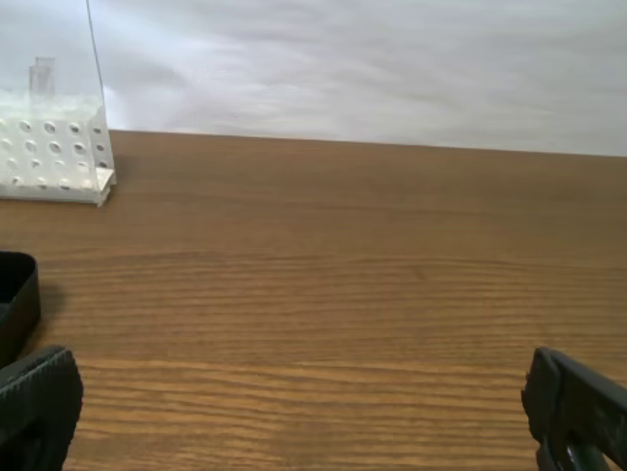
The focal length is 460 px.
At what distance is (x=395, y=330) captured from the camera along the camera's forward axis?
0.349m

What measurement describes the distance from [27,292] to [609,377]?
15.81 inches

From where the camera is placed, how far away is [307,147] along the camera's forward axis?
23.82 inches

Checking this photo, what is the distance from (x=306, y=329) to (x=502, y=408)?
140mm

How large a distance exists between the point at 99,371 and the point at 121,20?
419mm

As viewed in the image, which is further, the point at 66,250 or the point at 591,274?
the point at 591,274

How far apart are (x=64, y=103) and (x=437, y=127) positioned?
1.481 ft

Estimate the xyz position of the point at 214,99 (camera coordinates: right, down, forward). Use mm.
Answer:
(-126, -174, 585)

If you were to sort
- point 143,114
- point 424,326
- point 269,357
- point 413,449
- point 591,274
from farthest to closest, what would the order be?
1. point 143,114
2. point 591,274
3. point 424,326
4. point 269,357
5. point 413,449

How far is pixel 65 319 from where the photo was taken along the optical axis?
32.7 centimetres

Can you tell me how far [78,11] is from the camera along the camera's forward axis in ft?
1.700

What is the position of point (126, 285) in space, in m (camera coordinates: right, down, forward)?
(-0.149, 0.040, 0.362)

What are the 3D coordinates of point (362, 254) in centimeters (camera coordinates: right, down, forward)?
(4.5, 1.7, 42.4)

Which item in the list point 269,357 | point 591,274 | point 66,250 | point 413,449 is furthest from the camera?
point 591,274

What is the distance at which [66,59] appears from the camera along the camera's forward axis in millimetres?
546

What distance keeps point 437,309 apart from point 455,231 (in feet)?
0.406

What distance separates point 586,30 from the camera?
1.841 ft

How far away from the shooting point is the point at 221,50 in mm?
552

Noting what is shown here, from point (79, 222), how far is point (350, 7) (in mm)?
378

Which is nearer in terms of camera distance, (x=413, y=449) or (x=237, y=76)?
(x=413, y=449)

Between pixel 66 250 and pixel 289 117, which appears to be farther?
pixel 289 117

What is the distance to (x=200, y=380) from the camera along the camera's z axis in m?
0.296

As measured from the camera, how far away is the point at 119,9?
0.519m
